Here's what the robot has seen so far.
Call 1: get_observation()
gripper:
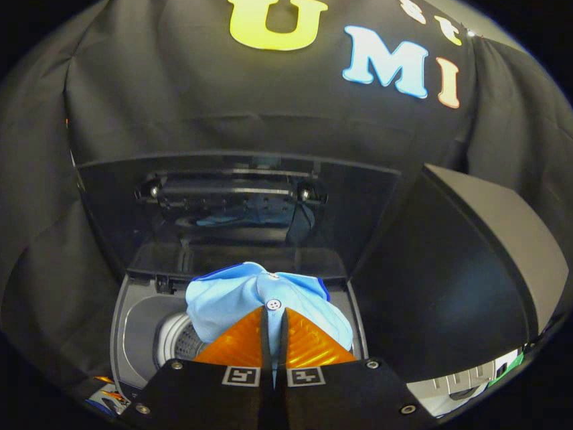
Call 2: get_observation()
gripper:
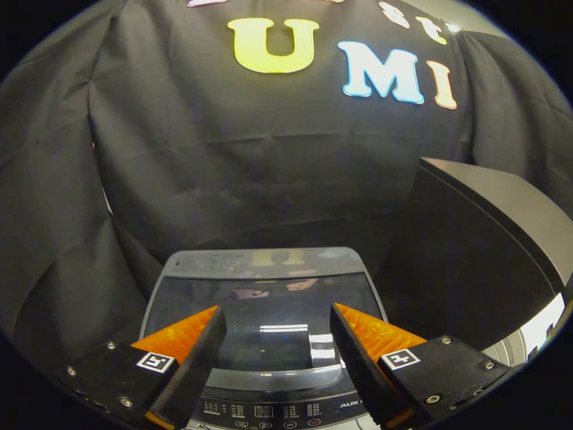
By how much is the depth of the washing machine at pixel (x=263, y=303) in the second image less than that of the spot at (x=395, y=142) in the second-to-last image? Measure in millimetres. 444 millimetres.
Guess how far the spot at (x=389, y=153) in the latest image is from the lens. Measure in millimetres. 785 millimetres.
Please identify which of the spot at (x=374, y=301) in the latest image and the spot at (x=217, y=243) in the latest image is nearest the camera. The spot at (x=374, y=301) in the latest image.
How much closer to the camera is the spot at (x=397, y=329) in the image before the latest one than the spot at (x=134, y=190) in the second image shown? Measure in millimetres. 318 millimetres.
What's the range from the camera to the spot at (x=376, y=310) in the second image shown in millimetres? 293 millimetres.
